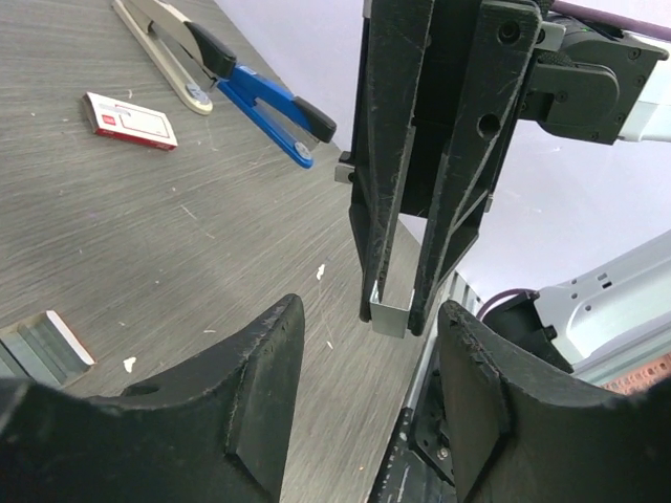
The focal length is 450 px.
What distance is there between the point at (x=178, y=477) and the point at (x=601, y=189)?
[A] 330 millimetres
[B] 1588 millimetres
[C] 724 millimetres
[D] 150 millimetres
C

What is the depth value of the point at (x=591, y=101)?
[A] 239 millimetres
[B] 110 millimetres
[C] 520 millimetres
A

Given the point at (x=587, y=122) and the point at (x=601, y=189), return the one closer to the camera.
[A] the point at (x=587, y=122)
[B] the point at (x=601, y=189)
A

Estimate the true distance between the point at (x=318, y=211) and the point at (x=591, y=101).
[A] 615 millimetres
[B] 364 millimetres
B

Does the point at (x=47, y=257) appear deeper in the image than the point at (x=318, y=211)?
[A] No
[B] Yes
A

